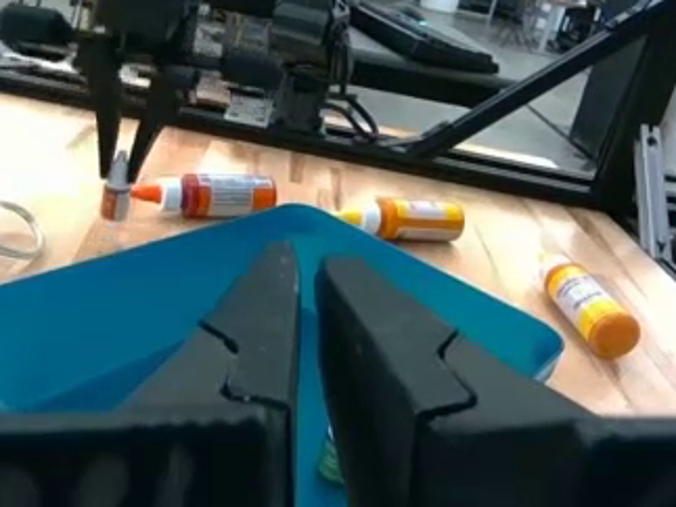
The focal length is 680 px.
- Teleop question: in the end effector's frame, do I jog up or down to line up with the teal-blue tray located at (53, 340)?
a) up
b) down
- b
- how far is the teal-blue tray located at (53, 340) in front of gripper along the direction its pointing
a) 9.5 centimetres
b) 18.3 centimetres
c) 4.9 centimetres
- b
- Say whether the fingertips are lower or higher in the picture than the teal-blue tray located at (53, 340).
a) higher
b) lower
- a
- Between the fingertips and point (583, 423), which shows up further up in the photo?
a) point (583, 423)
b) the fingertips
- b
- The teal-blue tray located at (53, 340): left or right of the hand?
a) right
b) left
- b
